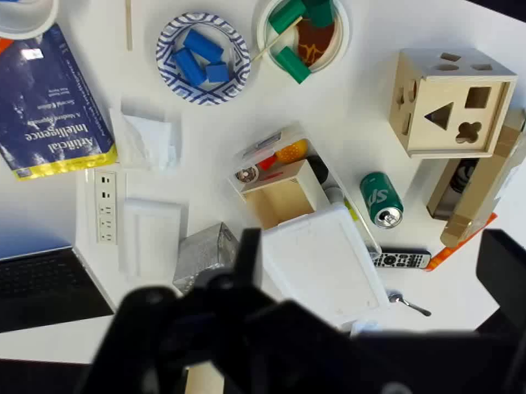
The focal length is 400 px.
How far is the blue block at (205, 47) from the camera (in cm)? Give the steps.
Real size ≈ 6.4 cm
Edge pixels: (186, 36), (221, 57)
Apparent size = √((221 - 186)² + (57 - 36)²) = 41 px
Distance from the camera = focal length · real size / apparent size = 400 · 6.4 / 41 = 62.4 cm
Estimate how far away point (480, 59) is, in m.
0.67
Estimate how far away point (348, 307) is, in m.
0.90
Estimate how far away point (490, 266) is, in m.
0.15
